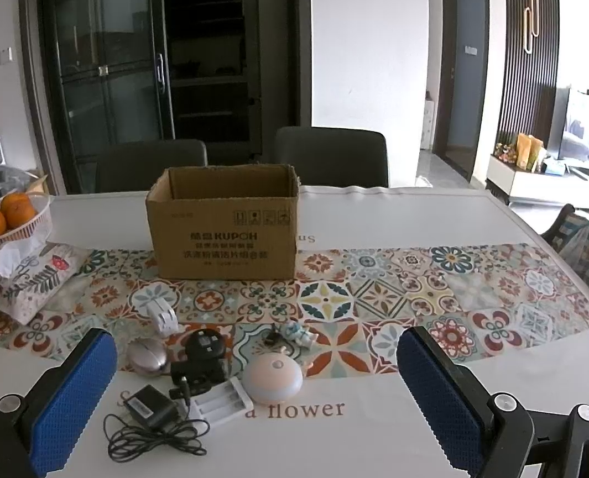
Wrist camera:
- dist the box at (223, 228) to the surface at (520, 369)?
- 51.0cm.
- dist the surface at (257, 329) to the surface at (391, 308)?
- 21.3cm.
- dist the surface at (74, 8) to the surface at (93, 47)?
- 28.4cm.
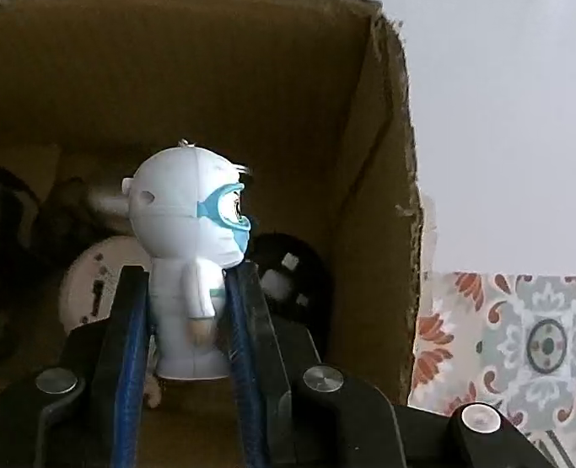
- dist the surface at (2, 406) to the cardboard box at (94, 56)?
- 15.6cm.
- dist the surface at (464, 260) to the surface at (33, 159)?
- 26.2cm.
- dist the surface at (120, 3) to the surface at (408, 347)?
- 14.0cm.
